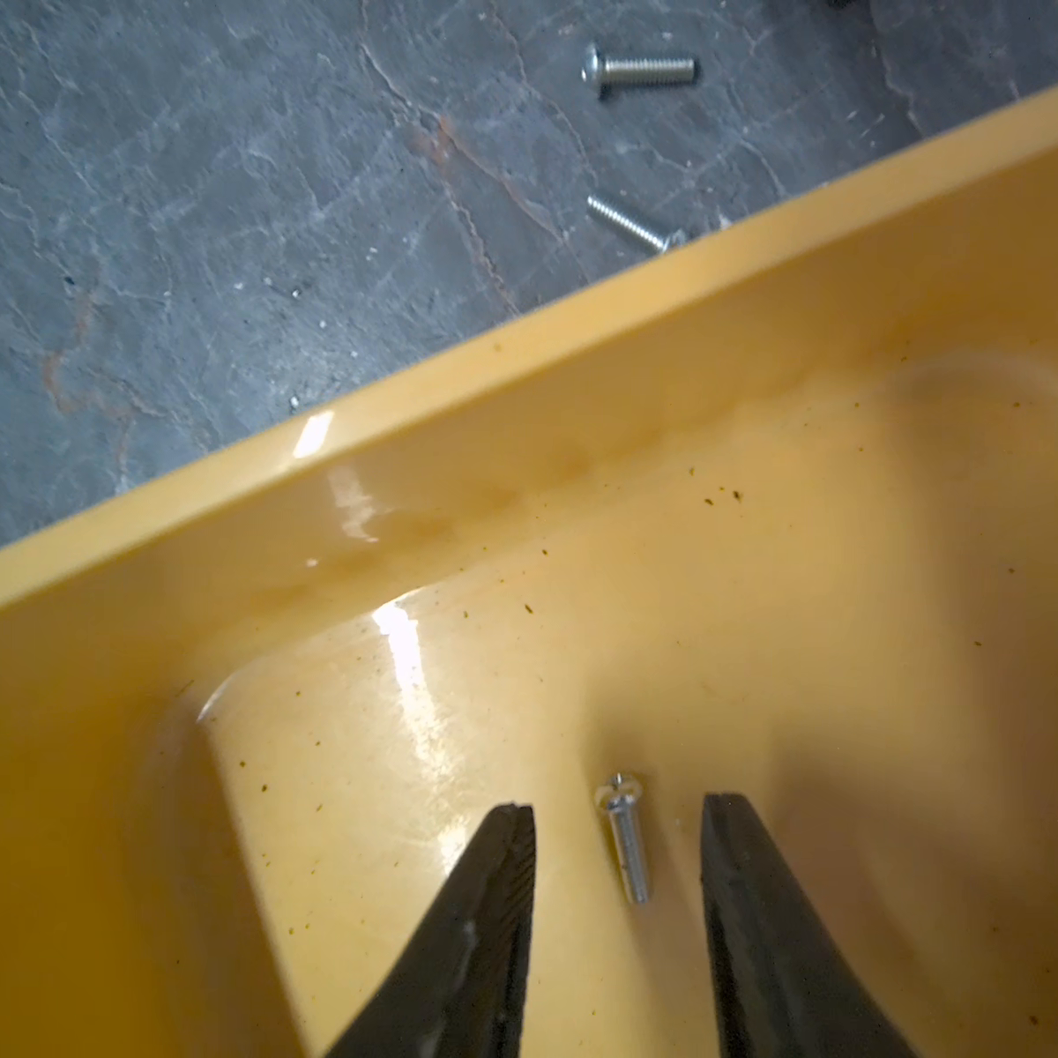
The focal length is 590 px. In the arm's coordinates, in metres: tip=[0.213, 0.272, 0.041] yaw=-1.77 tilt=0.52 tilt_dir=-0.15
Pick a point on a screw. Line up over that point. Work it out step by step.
Screw: at (616, 799)
Where the gripper would land: (626, 780)
Gap right in the image ≈ -0.002 m
Gap up in the image ≈ -0.004 m
Image right, in the arm's axes = (cos(yaw), sin(yaw)) = (cos(-1.77), sin(-1.77)) = (-0.198, -0.980)
Image up, in the arm's axes = (-sin(yaw), cos(yaw)) = (0.980, -0.198)
Move = gap right × image right + gap up × image up = -0.002 × (-0.198, -0.980) + (-0.004) × (0.980, -0.198) = (-0.004, 0.003) m
New position = tip + move = (0.213, 0.272) + (-0.004, 0.003) = (0.209, 0.275) m
Length of the move = √((-0.004)² + 0.003²) = 0.005 m
Already lined up (within 0.02 m)? 0.005 < 0.02, so yes
